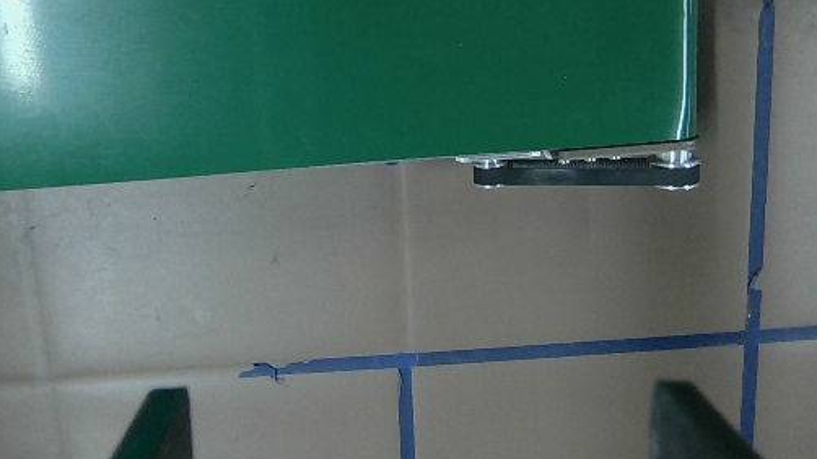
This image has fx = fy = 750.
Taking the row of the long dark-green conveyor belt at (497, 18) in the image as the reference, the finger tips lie below it.
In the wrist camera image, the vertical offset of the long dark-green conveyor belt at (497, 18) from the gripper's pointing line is 9.4 cm up.
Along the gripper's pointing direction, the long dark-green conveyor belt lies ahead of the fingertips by 24.5 cm.
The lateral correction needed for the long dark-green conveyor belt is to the right.
